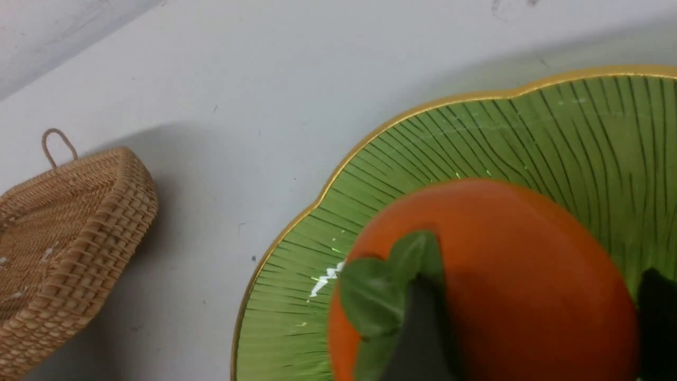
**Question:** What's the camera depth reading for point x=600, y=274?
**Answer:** Roughly 10.2 cm from the viewpoint.

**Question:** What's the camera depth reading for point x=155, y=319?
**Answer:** Roughly 32.8 cm from the viewpoint.

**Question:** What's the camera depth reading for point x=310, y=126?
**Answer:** Roughly 28.2 cm from the viewpoint.

